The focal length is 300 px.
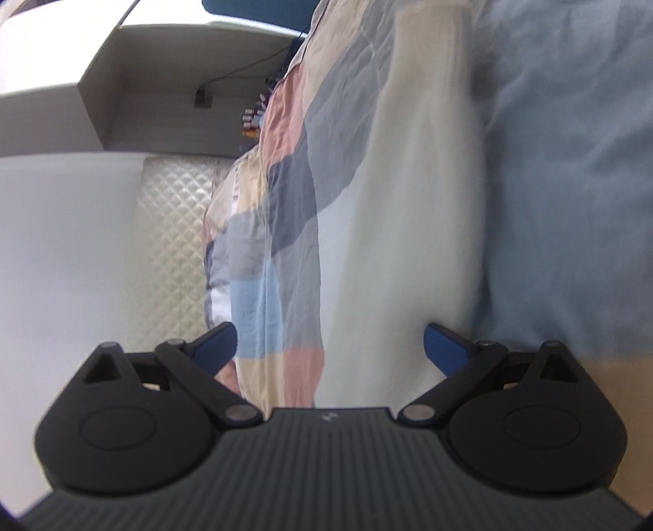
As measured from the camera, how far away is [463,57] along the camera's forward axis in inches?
4.71

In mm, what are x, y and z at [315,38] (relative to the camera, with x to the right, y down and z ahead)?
(-28, -344, 400)

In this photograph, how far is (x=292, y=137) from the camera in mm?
493

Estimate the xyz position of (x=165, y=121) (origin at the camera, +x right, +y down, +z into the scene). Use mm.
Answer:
(-825, -637, 1228)

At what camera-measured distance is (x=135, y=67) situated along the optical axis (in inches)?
40.26

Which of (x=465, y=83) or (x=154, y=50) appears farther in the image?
(x=154, y=50)

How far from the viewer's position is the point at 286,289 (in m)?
0.479

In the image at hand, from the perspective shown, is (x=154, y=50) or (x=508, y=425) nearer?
(x=508, y=425)

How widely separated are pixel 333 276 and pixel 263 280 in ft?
1.108

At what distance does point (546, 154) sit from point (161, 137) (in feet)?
5.008

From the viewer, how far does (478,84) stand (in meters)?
0.118

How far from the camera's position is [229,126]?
133.6 cm

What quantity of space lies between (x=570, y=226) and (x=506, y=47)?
3.34 inches

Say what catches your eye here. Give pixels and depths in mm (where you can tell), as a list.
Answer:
- sweater (408, 213)
- white shelf (163, 82): 1173 mm

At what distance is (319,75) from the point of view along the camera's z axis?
362 mm

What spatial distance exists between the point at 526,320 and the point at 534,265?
2.2cm

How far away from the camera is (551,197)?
0.290 ft
